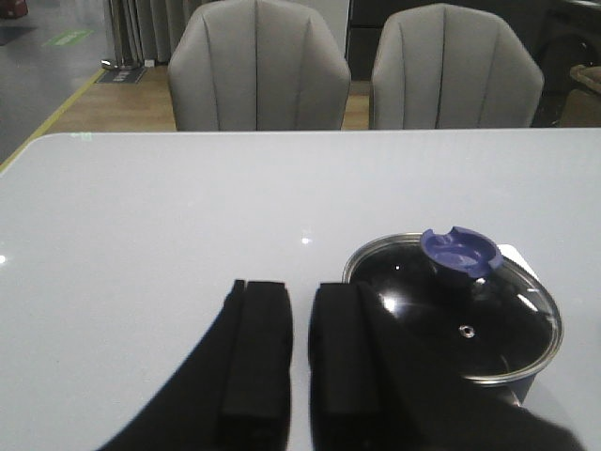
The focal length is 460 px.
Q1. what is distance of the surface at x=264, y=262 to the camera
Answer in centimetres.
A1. About 53.4 centimetres

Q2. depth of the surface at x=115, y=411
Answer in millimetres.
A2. About 372 millimetres

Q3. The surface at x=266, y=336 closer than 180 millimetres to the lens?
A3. Yes

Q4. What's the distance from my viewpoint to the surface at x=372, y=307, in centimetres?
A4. About 10.1 centimetres

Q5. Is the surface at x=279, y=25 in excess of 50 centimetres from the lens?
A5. Yes

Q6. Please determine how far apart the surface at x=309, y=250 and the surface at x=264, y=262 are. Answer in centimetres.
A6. About 5.8 centimetres

